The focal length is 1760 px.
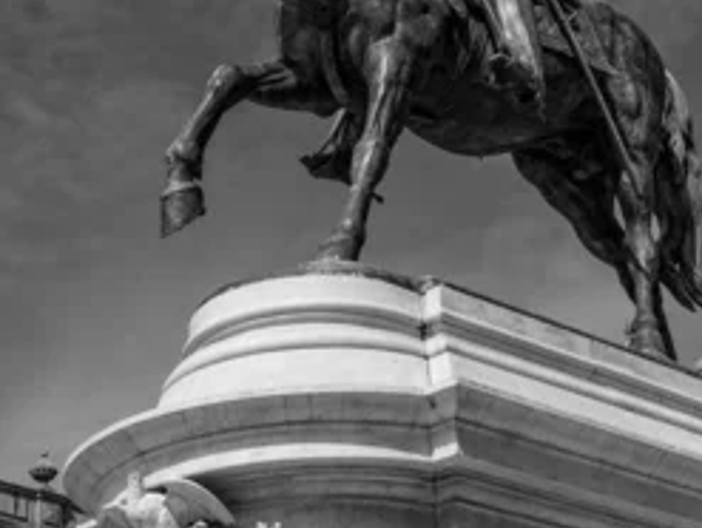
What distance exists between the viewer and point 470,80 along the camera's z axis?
10339 mm

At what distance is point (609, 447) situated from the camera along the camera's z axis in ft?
29.1

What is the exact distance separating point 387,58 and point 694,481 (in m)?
2.82

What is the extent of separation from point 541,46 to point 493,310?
2.15 m

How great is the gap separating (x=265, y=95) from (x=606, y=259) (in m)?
2.78

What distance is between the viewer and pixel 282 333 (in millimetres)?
8581

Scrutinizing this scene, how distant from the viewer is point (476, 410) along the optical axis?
834 centimetres

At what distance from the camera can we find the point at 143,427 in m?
8.43

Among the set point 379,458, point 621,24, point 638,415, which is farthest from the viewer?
point 621,24

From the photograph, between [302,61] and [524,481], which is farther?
[302,61]

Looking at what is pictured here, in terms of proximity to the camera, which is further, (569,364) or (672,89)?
(672,89)

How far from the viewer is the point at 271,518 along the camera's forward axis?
8.29 metres

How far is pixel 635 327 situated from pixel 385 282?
2.68 metres

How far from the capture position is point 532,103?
10.5m

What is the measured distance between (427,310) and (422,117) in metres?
1.88

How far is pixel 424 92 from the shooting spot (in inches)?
402

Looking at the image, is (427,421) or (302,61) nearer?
(427,421)

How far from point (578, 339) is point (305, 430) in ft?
7.02

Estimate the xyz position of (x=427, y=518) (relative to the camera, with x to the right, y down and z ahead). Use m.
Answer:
(0.37, 1.20, 8.44)

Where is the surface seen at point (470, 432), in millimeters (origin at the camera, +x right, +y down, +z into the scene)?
(562, 789, 8310)

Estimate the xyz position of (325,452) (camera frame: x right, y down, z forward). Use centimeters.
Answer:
(-11, 86, 816)

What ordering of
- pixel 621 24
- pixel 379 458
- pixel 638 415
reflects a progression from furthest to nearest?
pixel 621 24
pixel 638 415
pixel 379 458

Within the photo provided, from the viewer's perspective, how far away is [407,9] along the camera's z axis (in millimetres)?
9822
